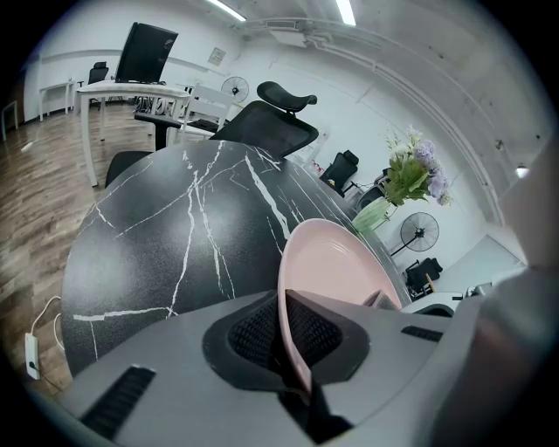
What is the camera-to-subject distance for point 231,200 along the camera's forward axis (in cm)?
16.6

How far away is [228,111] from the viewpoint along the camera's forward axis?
97.2 centimetres

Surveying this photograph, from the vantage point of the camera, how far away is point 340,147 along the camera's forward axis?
7.564ft

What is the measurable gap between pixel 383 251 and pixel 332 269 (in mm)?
433

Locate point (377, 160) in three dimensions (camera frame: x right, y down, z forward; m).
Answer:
(1.905, -1.257, 2.035)

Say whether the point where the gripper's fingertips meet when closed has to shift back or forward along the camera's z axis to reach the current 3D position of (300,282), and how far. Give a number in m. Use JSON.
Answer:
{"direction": "forward", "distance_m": 0.028}

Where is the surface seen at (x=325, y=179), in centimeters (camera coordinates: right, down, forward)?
(87.7, -86.7, 233.4)

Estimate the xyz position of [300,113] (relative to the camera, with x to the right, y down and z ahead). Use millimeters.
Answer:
(497, -2535, 2418)

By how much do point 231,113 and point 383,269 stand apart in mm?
4249

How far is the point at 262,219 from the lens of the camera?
175 mm

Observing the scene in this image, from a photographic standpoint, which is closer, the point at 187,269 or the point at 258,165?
the point at 187,269

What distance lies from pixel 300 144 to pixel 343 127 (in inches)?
100.89

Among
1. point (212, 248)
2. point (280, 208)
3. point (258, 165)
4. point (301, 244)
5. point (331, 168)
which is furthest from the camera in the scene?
point (331, 168)

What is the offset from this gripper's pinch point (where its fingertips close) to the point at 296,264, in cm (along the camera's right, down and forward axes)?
(1.2, -0.9, 3.7)

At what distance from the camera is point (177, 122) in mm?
493

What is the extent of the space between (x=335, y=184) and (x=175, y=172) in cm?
261.6

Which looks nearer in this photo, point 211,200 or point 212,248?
point 212,248

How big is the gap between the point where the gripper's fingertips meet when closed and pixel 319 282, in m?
0.06

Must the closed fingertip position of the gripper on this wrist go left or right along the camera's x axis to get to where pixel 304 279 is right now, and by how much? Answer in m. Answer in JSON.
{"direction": "right", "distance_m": 0.021}

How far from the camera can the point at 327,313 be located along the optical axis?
6.7 centimetres

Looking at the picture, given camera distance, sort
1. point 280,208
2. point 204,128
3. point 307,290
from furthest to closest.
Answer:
point 204,128
point 280,208
point 307,290

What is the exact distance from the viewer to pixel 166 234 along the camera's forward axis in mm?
93

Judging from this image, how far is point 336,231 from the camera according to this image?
0.667ft

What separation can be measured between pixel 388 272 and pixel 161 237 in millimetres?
520

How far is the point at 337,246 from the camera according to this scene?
0.674 ft

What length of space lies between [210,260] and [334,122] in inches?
126.96
